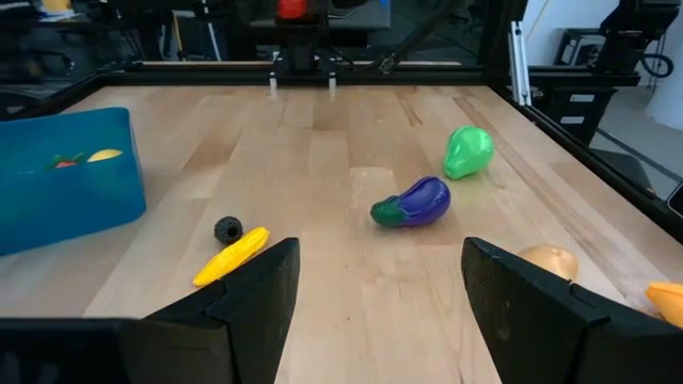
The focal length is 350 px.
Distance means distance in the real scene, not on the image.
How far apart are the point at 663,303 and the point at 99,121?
0.496 m

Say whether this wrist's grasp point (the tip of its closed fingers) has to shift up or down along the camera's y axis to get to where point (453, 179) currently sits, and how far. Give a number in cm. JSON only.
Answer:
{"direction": "up", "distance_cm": 3.6}

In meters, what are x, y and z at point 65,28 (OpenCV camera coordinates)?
(-1.275, -0.764, 1.562)

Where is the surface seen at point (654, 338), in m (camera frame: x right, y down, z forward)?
(0.040, 0.018, 0.044)

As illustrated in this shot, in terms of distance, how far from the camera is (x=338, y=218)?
313mm

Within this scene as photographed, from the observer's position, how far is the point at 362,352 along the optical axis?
206 mm

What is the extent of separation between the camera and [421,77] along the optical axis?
0.636 meters

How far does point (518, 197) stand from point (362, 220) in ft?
0.532

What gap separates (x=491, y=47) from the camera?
61.2cm

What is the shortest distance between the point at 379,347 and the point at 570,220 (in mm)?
224

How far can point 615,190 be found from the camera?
0.368 metres

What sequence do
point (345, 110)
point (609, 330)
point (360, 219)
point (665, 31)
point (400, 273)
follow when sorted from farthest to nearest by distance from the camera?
point (665, 31) > point (345, 110) > point (360, 219) > point (400, 273) > point (609, 330)

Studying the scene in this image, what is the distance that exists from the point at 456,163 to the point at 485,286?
0.292m

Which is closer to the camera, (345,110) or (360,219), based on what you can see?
(360,219)

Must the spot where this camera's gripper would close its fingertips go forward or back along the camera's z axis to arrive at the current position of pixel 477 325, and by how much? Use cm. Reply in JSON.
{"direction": "back", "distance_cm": 2.2}

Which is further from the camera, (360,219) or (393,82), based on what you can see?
(393,82)

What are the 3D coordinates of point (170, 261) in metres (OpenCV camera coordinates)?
(-0.135, 0.051, 0.266)

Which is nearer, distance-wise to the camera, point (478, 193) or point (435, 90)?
point (478, 193)

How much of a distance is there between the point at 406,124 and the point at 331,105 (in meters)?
0.130

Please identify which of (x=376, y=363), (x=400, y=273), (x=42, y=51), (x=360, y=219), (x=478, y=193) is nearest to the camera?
(x=376, y=363)

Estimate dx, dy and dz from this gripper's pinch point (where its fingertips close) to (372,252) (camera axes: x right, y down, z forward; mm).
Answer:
(13, 27, 168)

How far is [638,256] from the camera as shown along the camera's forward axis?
27.6 centimetres

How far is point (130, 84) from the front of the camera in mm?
625

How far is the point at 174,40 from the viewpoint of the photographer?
2.146 meters

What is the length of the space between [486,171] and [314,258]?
0.228 m

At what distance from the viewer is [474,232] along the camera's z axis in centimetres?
29.9

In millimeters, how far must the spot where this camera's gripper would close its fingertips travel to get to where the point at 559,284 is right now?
51
